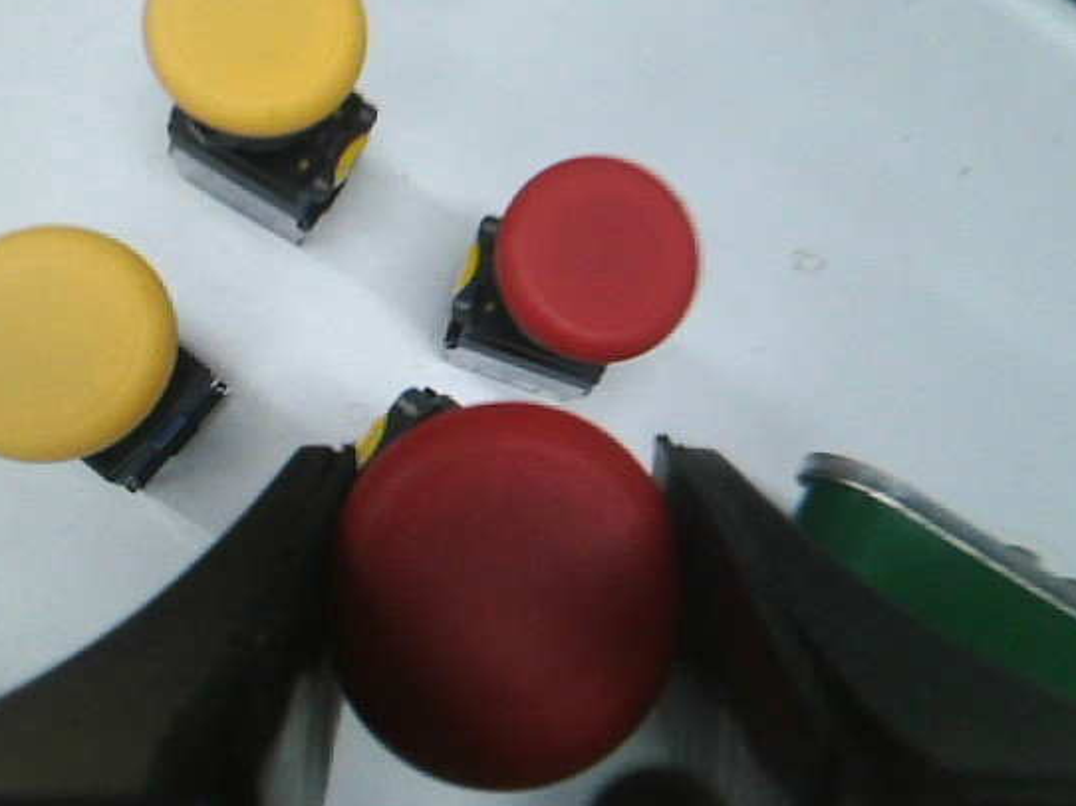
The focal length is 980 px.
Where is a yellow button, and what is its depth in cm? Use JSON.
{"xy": [52, 328], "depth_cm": 15.7}
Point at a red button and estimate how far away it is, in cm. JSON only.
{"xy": [507, 592], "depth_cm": 10.0}
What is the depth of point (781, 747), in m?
0.069
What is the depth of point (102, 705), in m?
0.062
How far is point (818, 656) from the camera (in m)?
0.069
